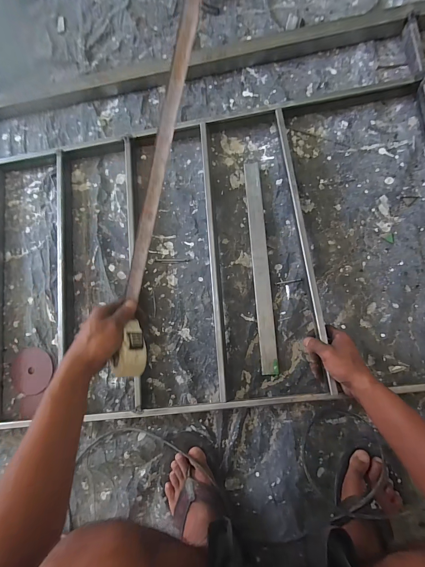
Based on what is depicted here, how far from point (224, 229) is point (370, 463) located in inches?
21.44

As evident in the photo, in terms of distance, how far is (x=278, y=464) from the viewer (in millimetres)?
500

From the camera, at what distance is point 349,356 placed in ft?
1.47

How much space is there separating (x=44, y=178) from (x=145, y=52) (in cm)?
40.6

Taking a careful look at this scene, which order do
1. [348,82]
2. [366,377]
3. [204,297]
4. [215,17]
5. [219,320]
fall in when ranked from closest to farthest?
[366,377] < [219,320] < [204,297] < [348,82] < [215,17]

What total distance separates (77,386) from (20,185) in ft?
2.03

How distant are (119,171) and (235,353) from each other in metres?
0.52

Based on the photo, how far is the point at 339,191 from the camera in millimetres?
634

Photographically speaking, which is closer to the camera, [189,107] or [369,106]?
[369,106]

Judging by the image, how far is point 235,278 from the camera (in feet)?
2.03

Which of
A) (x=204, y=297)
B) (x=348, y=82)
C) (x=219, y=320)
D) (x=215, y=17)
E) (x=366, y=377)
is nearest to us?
(x=366, y=377)

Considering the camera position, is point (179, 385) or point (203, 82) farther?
point (203, 82)

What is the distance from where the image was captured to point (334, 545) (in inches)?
13.35

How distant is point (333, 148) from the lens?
0.66 m

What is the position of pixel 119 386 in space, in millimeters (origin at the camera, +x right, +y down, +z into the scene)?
(-197, 226, 593)

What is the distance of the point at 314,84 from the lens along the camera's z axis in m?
0.71

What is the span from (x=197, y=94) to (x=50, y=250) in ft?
1.67

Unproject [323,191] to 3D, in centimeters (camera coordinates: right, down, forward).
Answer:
(24.0, -18.8, 63.3)

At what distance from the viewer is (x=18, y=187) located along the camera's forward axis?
0.77m

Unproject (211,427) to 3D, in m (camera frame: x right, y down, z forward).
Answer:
(-0.002, 0.298, 0.548)

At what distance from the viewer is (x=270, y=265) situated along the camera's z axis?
61.7 cm

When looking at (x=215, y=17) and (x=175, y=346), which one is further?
(x=215, y=17)

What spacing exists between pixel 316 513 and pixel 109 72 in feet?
3.59
